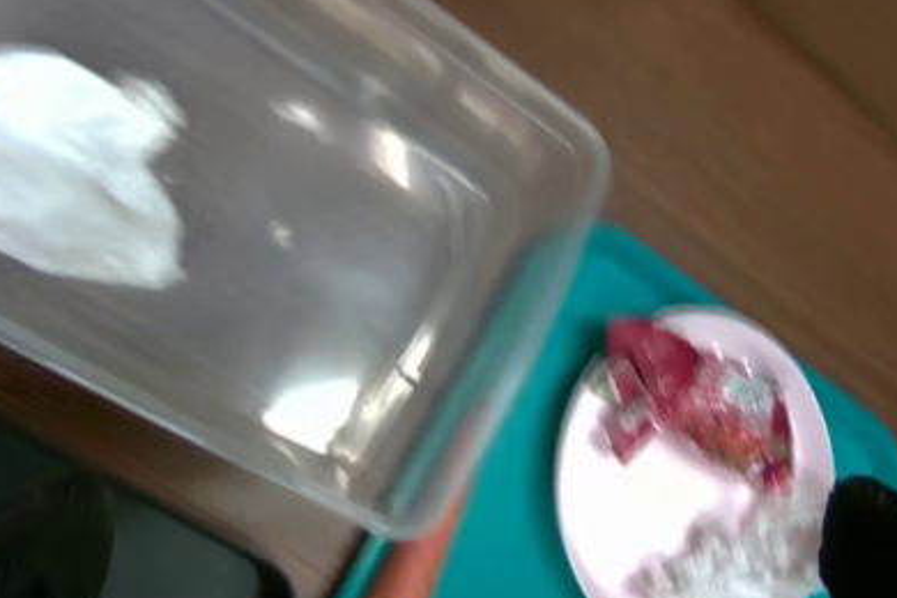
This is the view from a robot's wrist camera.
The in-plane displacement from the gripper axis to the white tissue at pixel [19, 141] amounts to 18.9 cm to the left and 2.8 cm down.
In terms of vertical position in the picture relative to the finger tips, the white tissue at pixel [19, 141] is further up.
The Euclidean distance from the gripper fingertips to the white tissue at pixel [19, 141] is 29.7 cm.
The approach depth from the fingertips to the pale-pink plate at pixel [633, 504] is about 23.1 cm.
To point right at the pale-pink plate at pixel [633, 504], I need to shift 9.0 cm to the right and 23.7 cm down.
